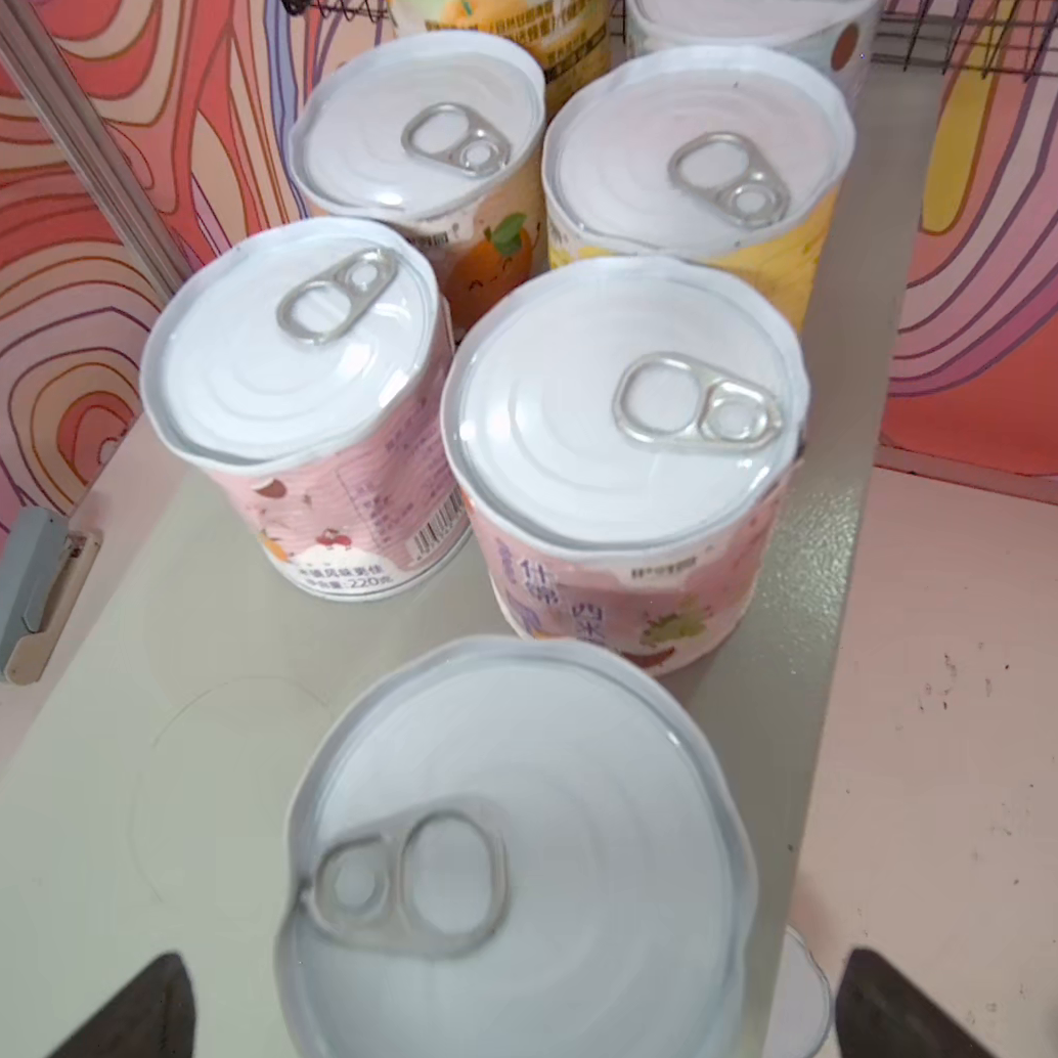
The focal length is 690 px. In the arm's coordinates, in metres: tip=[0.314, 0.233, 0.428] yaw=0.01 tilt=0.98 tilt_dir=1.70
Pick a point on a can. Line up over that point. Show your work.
Can: pixel (294, 358)
Spot straight below the gripper: (505, 992)
Error right in the picture: about -0.051 m
Error up in the picture: about 0.127 m
Picture right, in the arm's axes = (cos(yaw), sin(yaw)) = (cos(0.01), sin(0.01)) = (1.000, 0.010)
Picture up, in the arm's axes = (-sin(yaw), cos(yaw)) = (-0.010, 1.000)
Move = error right * picture right + error up * picture up = -0.051 * (1.000, 0.010) + 0.127 * (-0.010, 1.000) = (-0.052, 0.126) m
Target = tip + move = (0.314, 0.233) + (-0.052, 0.126) = (0.262, 0.359) m
Distance to move = sqrt((-0.052)^2 + 0.126^2) = 0.136 m
Lined up to begin with (within 0.02 m)? 0.136 >= 0.02, so no
